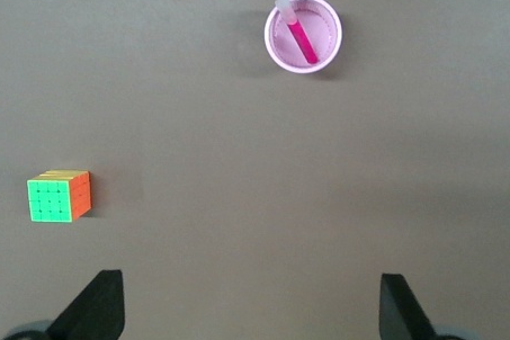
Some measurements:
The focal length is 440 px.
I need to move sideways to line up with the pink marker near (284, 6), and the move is 1.6 cm to the right.
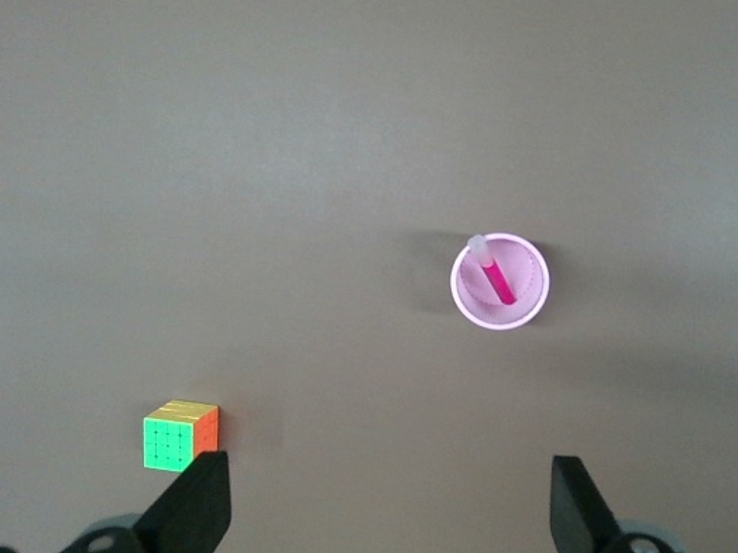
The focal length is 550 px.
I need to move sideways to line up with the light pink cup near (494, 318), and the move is 7.9 cm to the right.
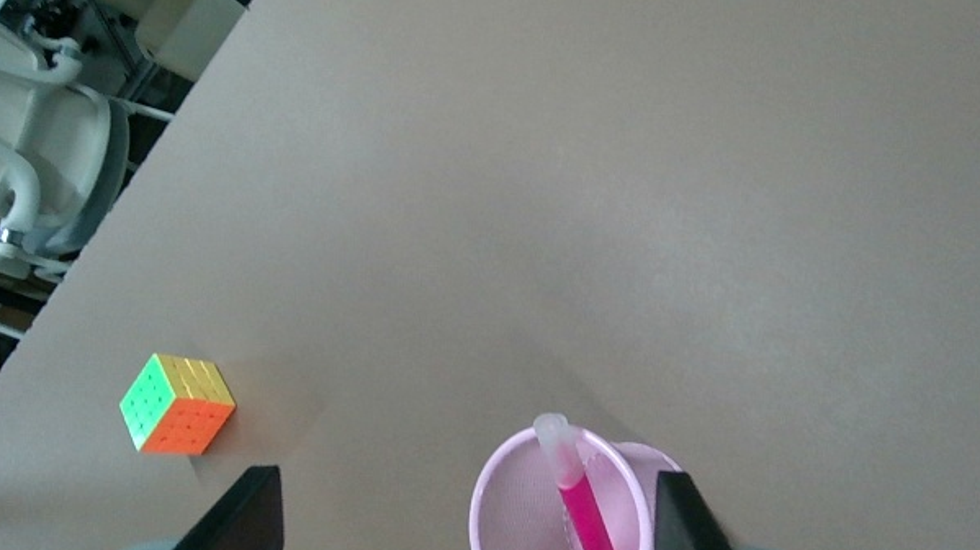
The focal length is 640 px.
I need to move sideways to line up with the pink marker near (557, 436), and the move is 3.1 cm to the right.
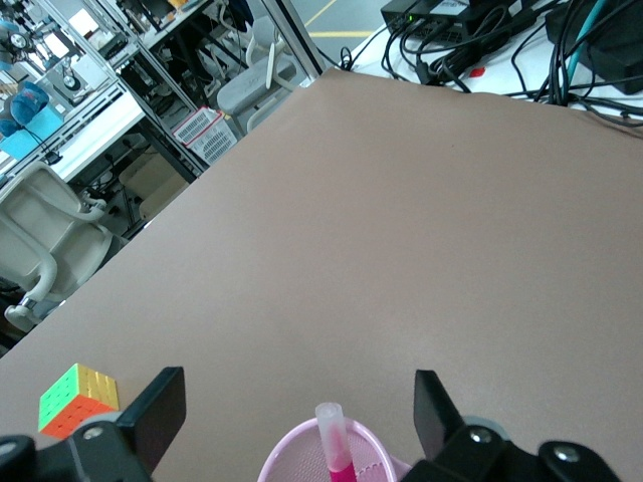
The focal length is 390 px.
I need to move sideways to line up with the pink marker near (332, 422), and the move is 1.5 cm to the right.
